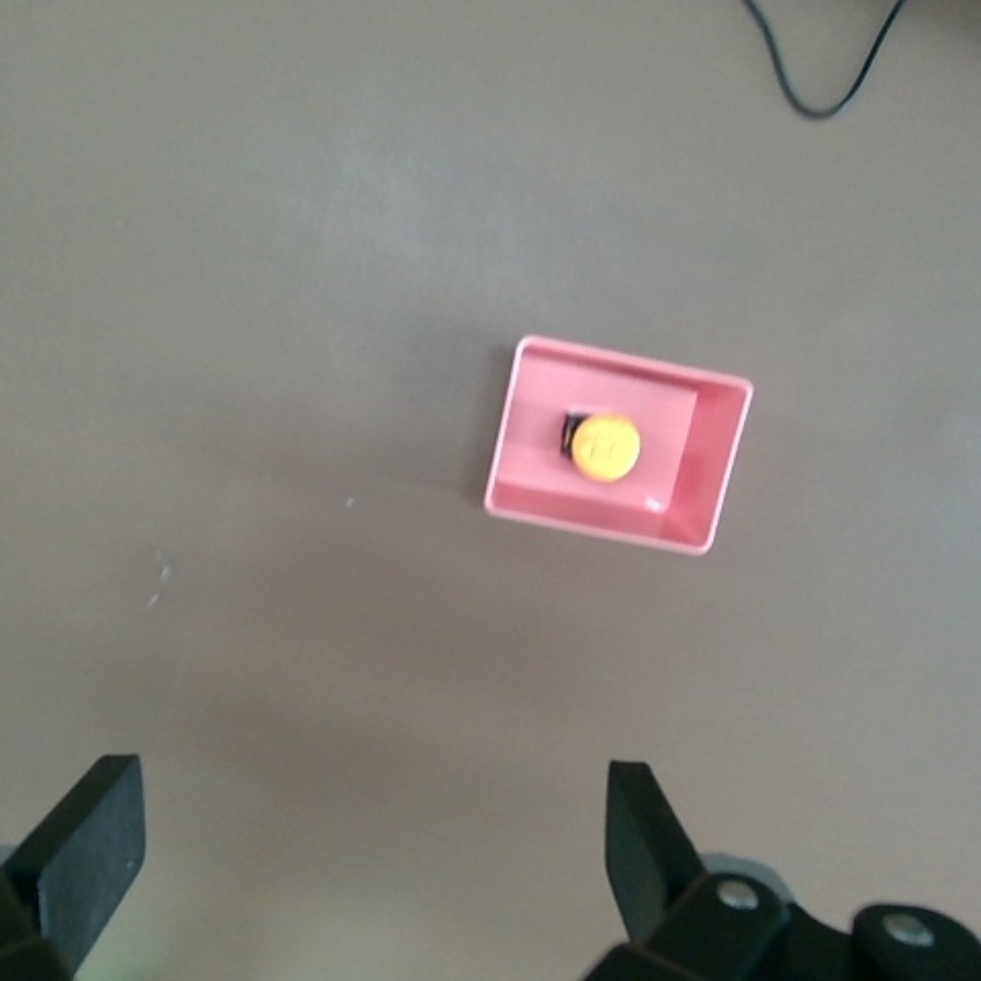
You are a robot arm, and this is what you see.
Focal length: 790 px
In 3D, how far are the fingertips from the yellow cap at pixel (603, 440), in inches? 13.0
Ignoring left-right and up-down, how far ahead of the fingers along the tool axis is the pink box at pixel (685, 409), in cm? 38.7
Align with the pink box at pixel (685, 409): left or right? right
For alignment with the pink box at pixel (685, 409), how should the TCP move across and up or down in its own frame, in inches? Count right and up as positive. (7.3, 2.9)
